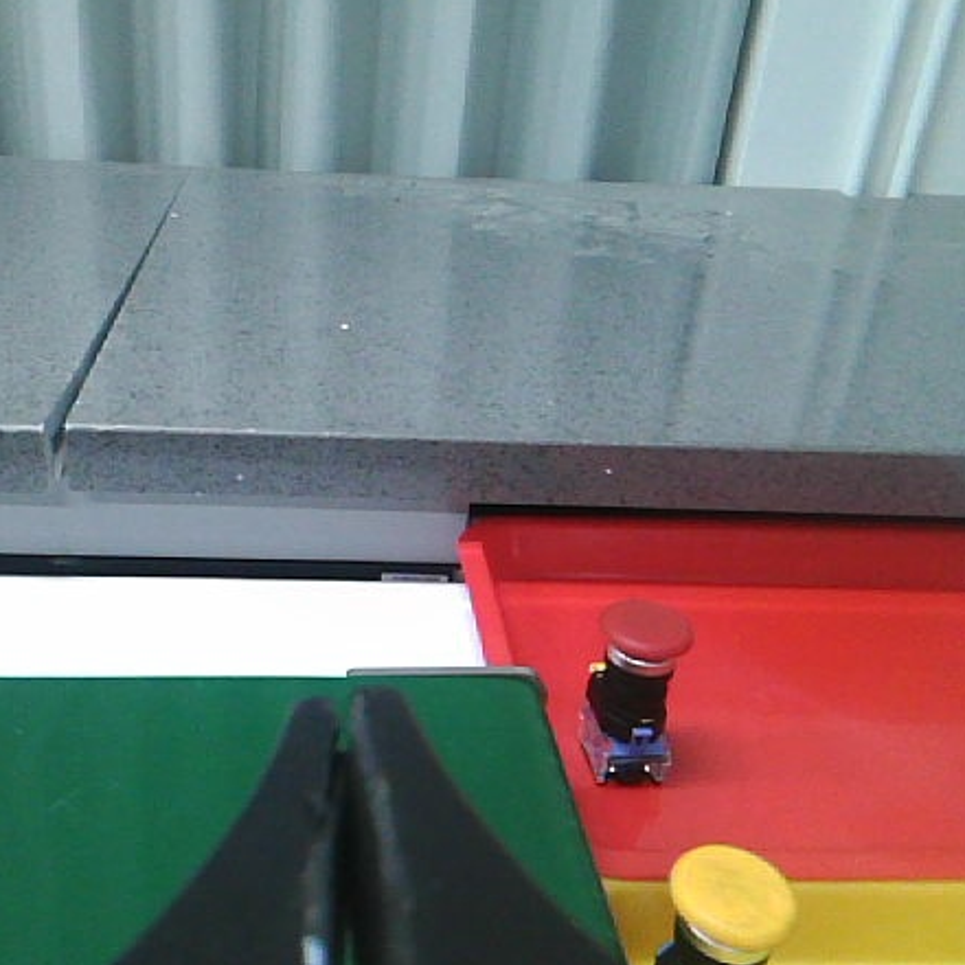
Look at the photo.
If the photo is revealed on screen with an upward wipe, which of the red button at pixel 645,630 or the yellow button at pixel 733,898 shows up first? The yellow button.
Turning the image 90 degrees counterclockwise, in which half would the yellow tray at pixel 884,957 land, top or bottom? Top.
